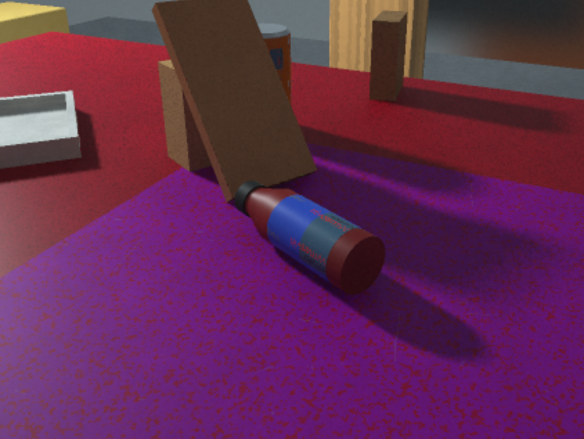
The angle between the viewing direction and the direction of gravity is 60°.
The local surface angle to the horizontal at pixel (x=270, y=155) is 52°.
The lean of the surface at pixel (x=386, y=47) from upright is 0°.
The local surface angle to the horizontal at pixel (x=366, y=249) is 90°.
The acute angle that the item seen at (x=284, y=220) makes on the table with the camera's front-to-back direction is 38°.
